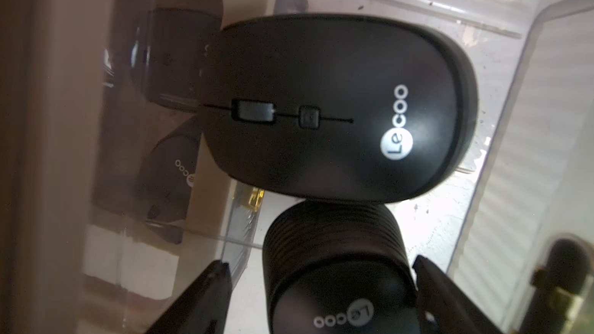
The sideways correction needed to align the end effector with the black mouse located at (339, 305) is 7 millimetres right.
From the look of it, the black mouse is 88 millimetres from the camera.
